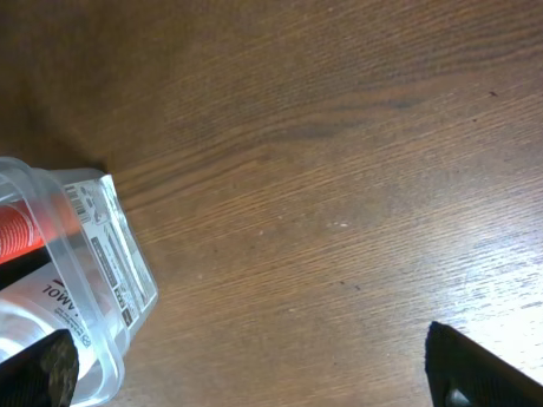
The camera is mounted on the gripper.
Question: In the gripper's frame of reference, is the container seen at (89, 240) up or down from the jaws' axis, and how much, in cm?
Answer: down by 2.9

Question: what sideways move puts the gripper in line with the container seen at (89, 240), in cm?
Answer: left by 8.0

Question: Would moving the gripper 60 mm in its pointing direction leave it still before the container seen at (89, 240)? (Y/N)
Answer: Y

